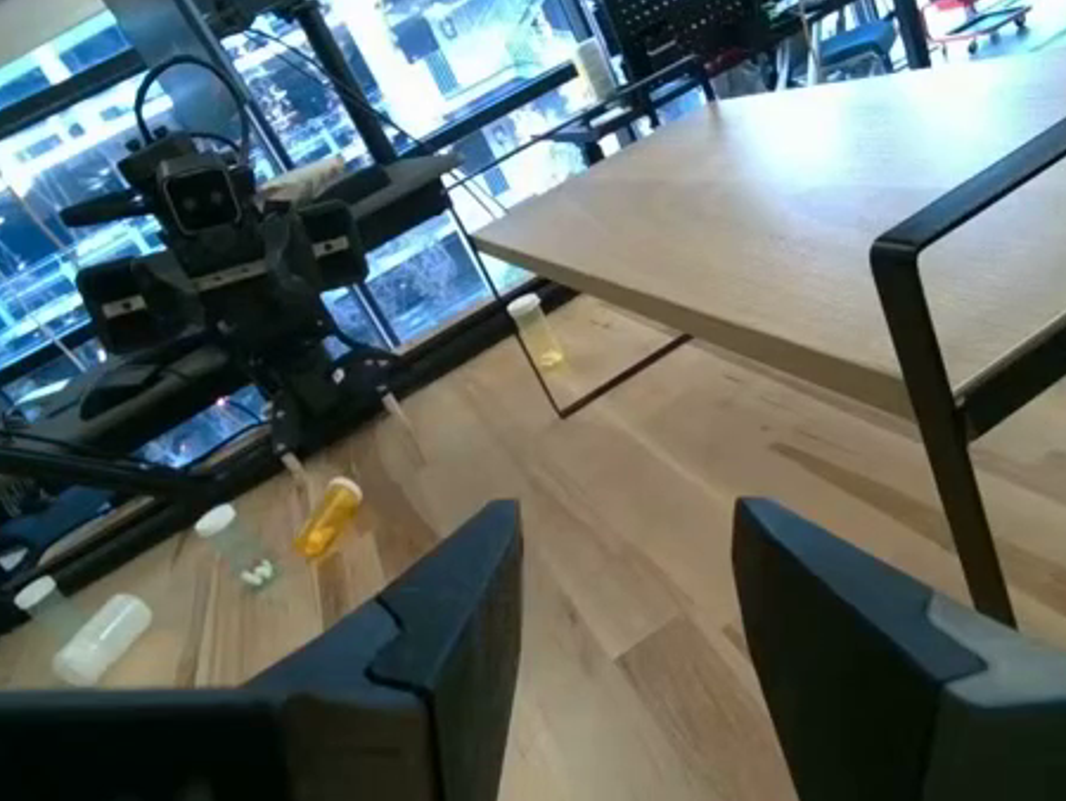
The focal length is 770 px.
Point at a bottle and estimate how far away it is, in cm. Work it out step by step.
Pixel: (339, 505)
Edges: (308, 558), (351, 481)
Span in the image = √((351 − 308)² + (558 − 481)²) = 88 px
True span ≈ 6.4 cm
Depth = focal length × true span ÷ span in the image = 770 × 6.4 ÷ 88 = 56.0 cm
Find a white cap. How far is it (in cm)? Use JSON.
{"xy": [216, 517], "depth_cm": 52.0}
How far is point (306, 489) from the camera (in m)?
0.658
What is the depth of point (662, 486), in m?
0.429
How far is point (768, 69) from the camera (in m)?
2.683
